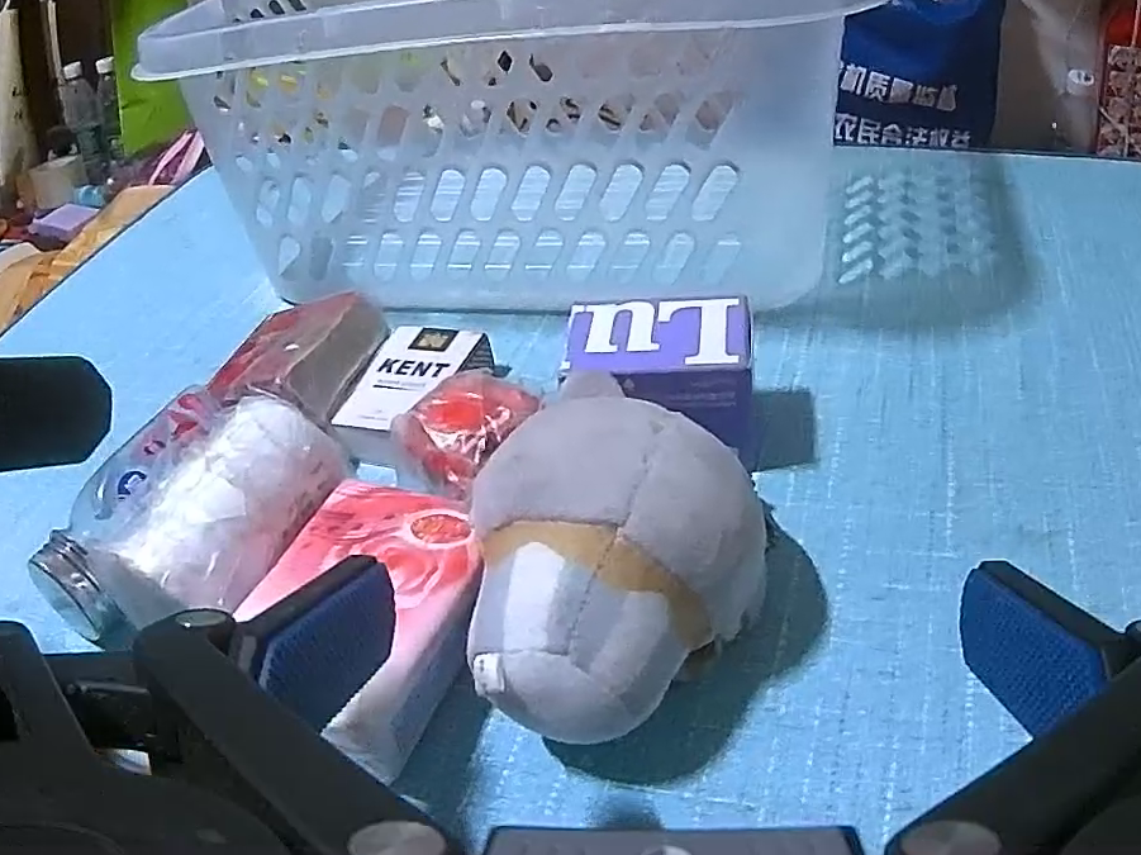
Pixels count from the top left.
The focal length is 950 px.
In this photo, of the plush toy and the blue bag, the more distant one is the blue bag.
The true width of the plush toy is 7.5 centimetres.
